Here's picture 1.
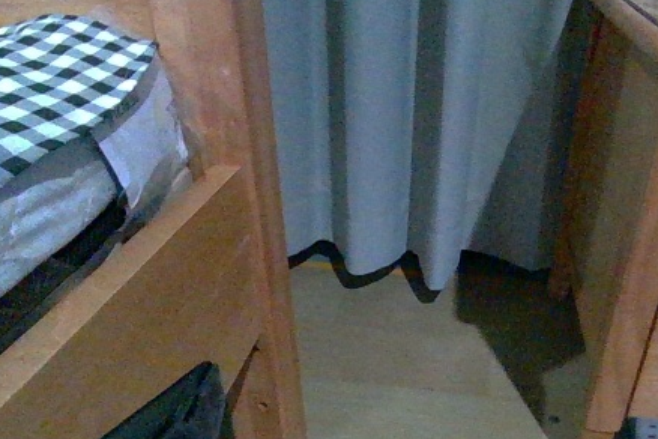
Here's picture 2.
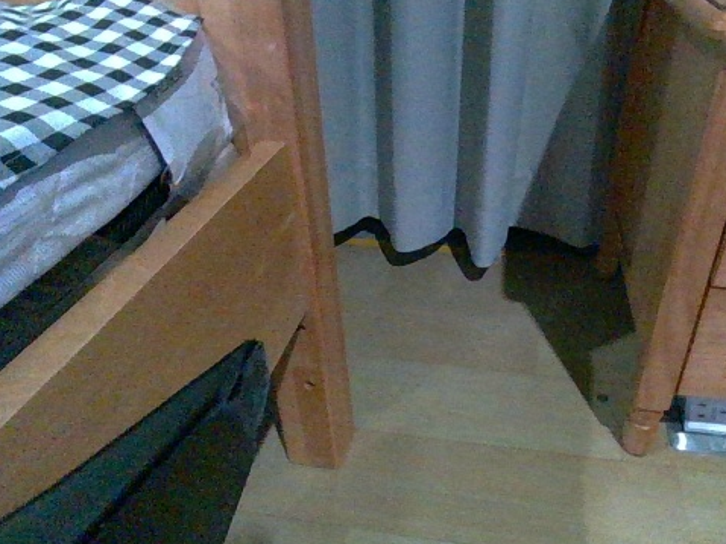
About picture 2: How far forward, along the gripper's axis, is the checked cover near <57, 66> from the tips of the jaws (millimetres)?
245 millimetres more.
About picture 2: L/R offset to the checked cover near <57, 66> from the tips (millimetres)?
Approximately 218 millimetres left.
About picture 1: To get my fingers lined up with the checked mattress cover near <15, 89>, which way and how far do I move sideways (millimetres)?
Close to 217 millimetres left.
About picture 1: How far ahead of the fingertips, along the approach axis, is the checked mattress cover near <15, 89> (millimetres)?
About 245 millimetres.
